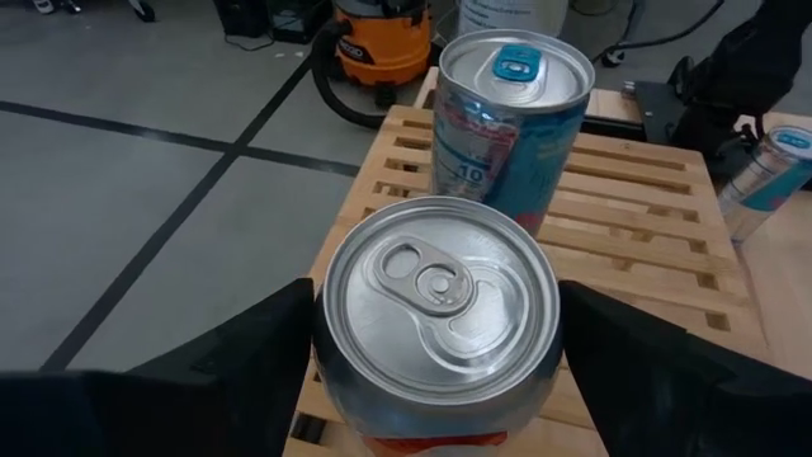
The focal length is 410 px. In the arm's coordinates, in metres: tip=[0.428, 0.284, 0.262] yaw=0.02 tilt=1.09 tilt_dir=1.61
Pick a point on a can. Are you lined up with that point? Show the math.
Can: pixel (438, 317)
Where the gripper would land if it went straight down: (446, 304)
Offset right in the picture ≈ -0.002 m
Offset up in the picture ≈ -0.012 m
Picture right, in the arm's axes = (cos(yaw), sin(yaw)) = (cos(0.02), sin(0.02)) = (1.000, 0.020)
Picture up, in the arm's axes = (-sin(yaw), cos(yaw)) = (-0.020, 1.000)
Move = offset right · picture right + offset up · picture up = -0.002 · (1.000, 0.020) + (-0.012) · (-0.020, 1.000) = (-0.002, -0.012) m
Goal = tip + move = (0.428, 0.284) + (-0.002, -0.012) = (0.426, 0.272) m
Distance to move = √((-0.002)² + (-0.012)²) = 0.012 m
Lined up (within 0.02 m)? 0.012 < 0.02, so yes
